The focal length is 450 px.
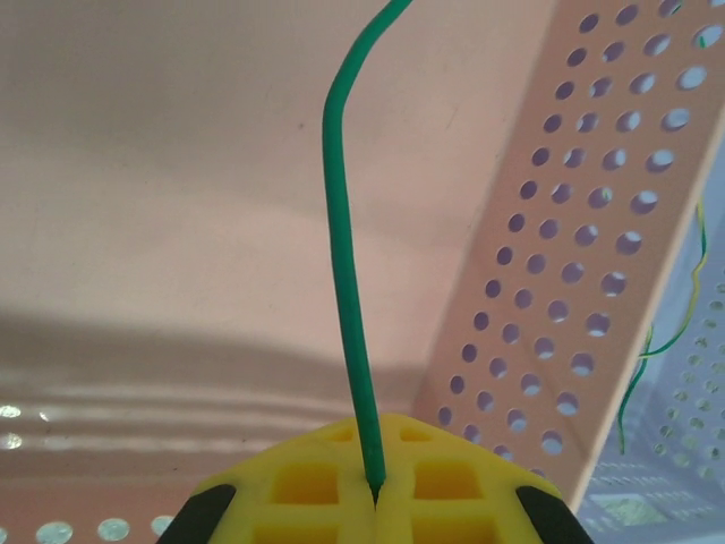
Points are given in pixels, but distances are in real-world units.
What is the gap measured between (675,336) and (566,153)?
253 mm

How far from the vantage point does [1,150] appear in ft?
0.362

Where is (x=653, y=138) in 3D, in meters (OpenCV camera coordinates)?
(0.100, -0.047, 0.154)

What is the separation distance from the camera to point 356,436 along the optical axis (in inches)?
3.16

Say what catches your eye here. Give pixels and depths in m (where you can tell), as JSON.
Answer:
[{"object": "pink basket", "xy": [588, 285], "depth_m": 0.160}, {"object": "green cable", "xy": [340, 227]}]

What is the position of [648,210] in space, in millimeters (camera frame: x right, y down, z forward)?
(95, -21, 150)

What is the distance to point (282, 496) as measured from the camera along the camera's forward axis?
0.224 feet

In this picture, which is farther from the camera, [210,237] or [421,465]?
[210,237]

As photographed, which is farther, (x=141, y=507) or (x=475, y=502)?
(x=141, y=507)

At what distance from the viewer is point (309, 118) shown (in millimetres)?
151

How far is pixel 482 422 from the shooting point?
0.180m

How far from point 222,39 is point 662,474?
0.382m

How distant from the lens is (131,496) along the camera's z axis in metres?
0.142

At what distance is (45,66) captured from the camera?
111mm

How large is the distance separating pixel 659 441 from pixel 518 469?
1.161 feet

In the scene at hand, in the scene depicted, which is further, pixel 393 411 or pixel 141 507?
pixel 393 411

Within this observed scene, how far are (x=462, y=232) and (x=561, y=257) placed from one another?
4.5 centimetres

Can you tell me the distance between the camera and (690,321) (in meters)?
0.345
